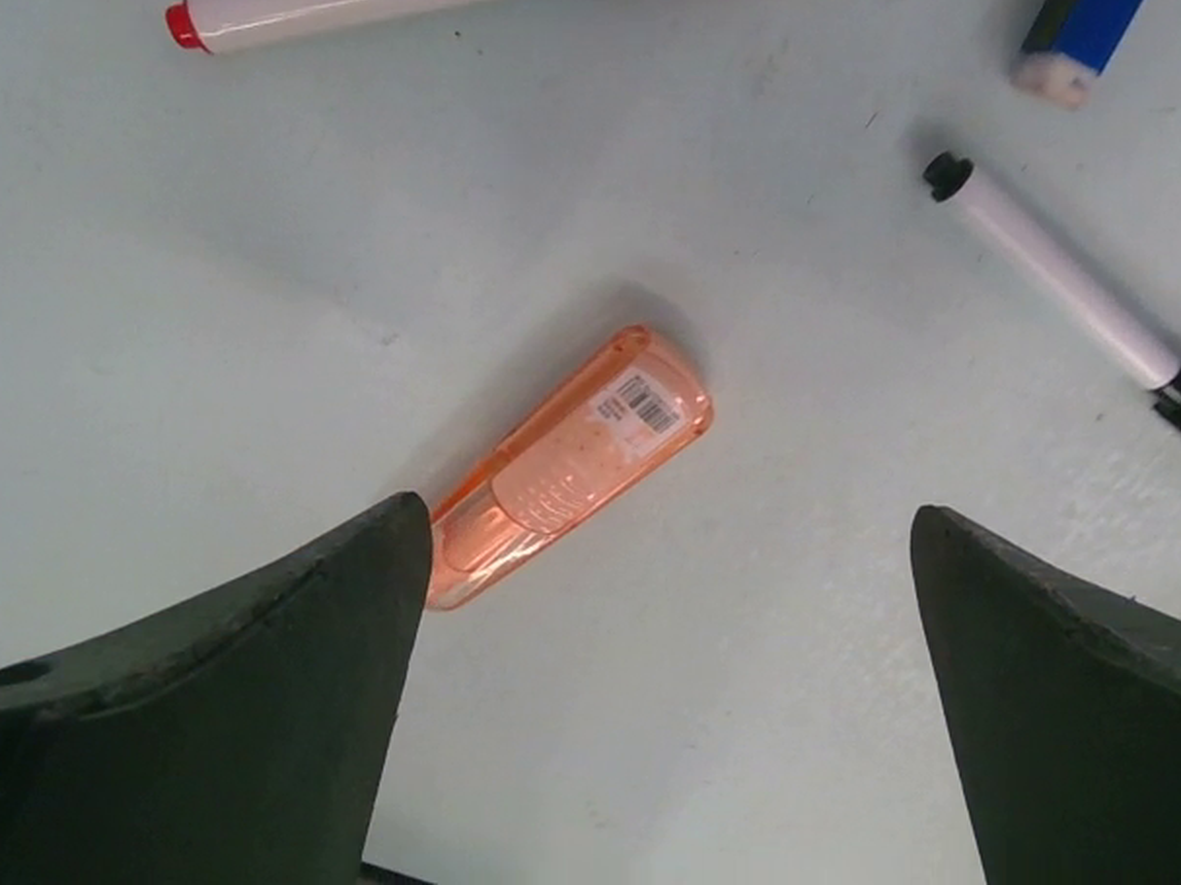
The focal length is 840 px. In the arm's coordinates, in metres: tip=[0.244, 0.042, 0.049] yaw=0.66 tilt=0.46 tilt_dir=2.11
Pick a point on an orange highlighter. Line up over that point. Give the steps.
Orange highlighter: pixel (621, 417)
Where the gripper would land: (660, 453)
Gap right in the picture ≈ -0.008 m
Gap up in the picture ≈ 0.009 m
Picture right, in the arm's axes = (cos(yaw), sin(yaw)) = (cos(0.66), sin(0.66)) = (0.790, 0.613)
Picture up, in the arm's axes = (-sin(yaw), cos(yaw)) = (-0.613, 0.790)
Move = gap right × picture right + gap up × picture up = -0.008 × (0.790, 0.613) + 0.009 × (-0.613, 0.790) = (-0.012, 0.002) m
Goal = tip + move = (0.244, 0.042) + (-0.012, 0.002) = (0.232, 0.044) m
Length of the move = √((-0.012)² + 0.002²) = 0.012 m
Lined up already (within 0.02 m)? 0.012 < 0.02, so yes
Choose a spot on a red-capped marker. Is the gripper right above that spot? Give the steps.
Red-capped marker: pixel (250, 14)
Where the gripper would land: (660, 453)
Gap right in the picture ≈ -0.068 m
Gap up in the picture ≈ 0.083 m
Picture right, in the arm's axes = (cos(yaw), sin(yaw)) = (cos(0.66), sin(0.66)) = (0.790, 0.613)
Picture up, in the arm's axes = (-sin(yaw), cos(yaw)) = (-0.613, 0.790)
Move = gap right × picture right + gap up × picture up = -0.068 × (0.790, 0.613) + 0.083 × (-0.613, 0.790) = (-0.105, 0.024) m
Goal = tip + move = (0.244, 0.042) + (-0.105, 0.024) = (0.139, 0.066) m
Length of the move = √((-0.105)² + 0.024²) = 0.108 m
Lined up (within 0.02 m)? 0.108 ≥ 0.02, so no
